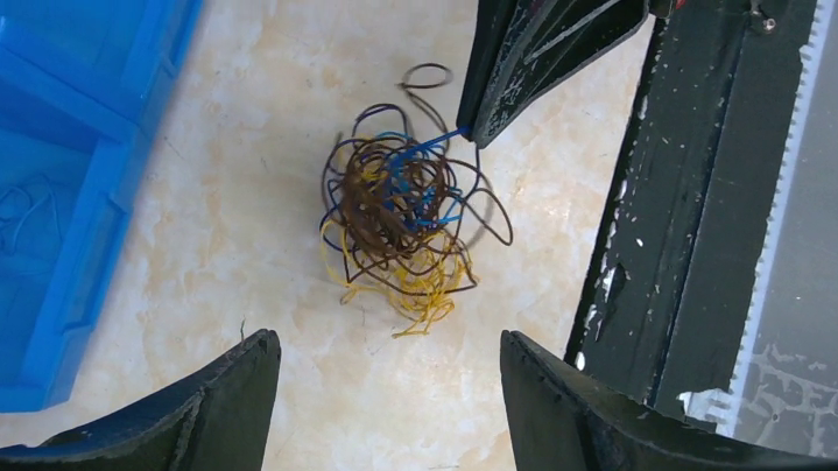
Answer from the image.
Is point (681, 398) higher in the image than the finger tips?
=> nope
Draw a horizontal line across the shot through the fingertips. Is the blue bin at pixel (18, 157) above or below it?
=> above
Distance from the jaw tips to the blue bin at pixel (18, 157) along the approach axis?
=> 165 mm
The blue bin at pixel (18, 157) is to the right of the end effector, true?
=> nope
